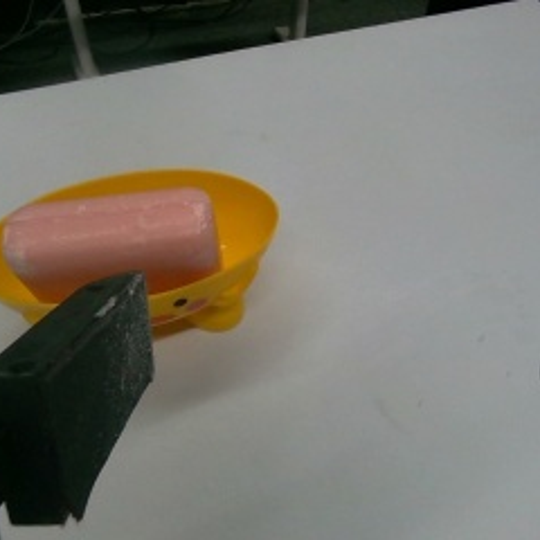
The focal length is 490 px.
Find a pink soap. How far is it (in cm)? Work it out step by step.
Position in the image: (79, 241)
Edge pixels: (6, 258), (216, 235)
Span in the image = sqrt((216 - 6)^2 + (258 - 235)^2) = 211 px
True span ≈ 7.6 cm
Distance = focal length * true span / span in the image = 490 * 7.6 / 211 = 17.6 cm
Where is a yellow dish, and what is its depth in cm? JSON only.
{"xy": [205, 302], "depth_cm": 20.9}
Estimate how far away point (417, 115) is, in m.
0.39
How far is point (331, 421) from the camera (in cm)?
22.1
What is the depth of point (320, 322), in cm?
25.5
